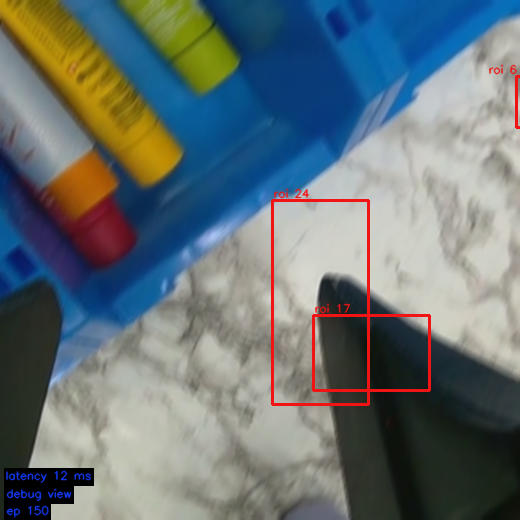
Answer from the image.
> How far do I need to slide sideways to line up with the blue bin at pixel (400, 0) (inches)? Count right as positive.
+4
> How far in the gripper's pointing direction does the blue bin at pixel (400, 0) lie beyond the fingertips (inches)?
9
